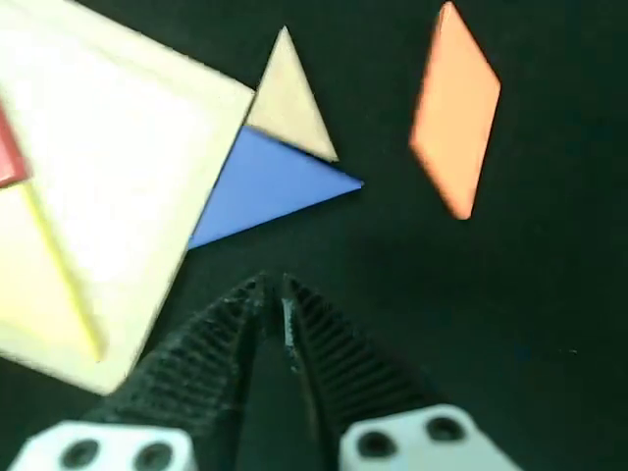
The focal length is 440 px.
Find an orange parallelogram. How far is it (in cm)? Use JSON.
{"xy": [455, 110], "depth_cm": 16.5}
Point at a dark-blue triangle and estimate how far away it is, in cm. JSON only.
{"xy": [269, 186], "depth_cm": 16.1}
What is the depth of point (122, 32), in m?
0.157
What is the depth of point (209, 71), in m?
0.160
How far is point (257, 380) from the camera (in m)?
0.181
